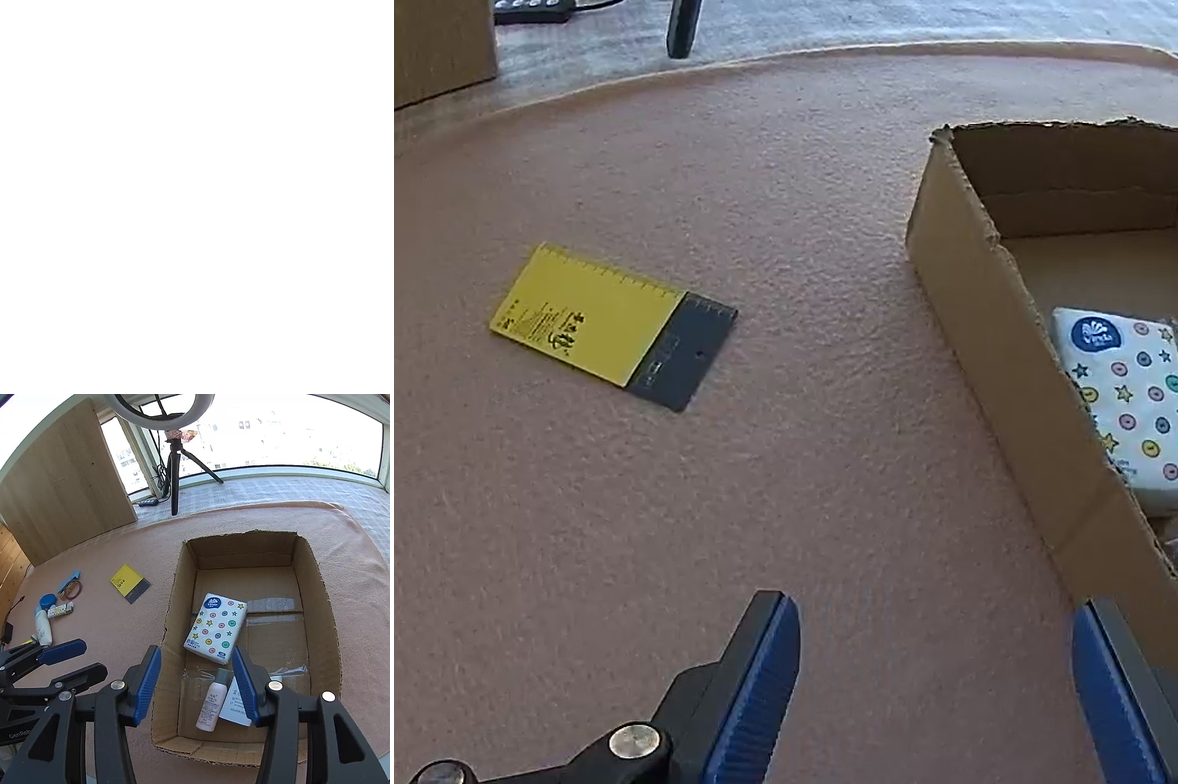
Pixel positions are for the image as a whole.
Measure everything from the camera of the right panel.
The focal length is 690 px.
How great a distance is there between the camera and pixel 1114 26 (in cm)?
48.6

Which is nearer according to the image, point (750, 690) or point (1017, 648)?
point (750, 690)

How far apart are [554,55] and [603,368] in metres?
0.254

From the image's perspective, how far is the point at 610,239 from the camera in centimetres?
29.0

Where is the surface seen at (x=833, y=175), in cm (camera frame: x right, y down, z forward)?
(2.1, -10.4, 32.1)

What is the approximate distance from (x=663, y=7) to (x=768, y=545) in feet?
1.260

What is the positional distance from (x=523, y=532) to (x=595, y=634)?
0.043 metres

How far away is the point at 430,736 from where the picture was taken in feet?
0.582

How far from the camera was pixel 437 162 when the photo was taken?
0.318m

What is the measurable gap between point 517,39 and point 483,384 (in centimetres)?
28.0

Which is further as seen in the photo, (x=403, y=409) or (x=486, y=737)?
(x=403, y=409)

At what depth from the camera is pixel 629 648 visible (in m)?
0.198

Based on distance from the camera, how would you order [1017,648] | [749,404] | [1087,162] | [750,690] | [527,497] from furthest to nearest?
[1087,162], [749,404], [527,497], [1017,648], [750,690]

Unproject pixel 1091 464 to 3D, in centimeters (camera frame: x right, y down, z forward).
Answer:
(8.5, 2.0, 17.8)

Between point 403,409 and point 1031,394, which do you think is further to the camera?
point 403,409

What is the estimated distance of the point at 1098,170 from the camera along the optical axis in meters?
0.281

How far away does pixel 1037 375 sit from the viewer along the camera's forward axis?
0.199 metres

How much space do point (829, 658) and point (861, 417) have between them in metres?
0.088

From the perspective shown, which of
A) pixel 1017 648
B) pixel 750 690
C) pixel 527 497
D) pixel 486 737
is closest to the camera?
pixel 750 690

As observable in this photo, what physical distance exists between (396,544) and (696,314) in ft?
0.471

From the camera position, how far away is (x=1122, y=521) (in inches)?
6.58

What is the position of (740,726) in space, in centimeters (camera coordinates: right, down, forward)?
(-0.8, 4.4, 8.4)

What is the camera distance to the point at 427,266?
0.279 meters
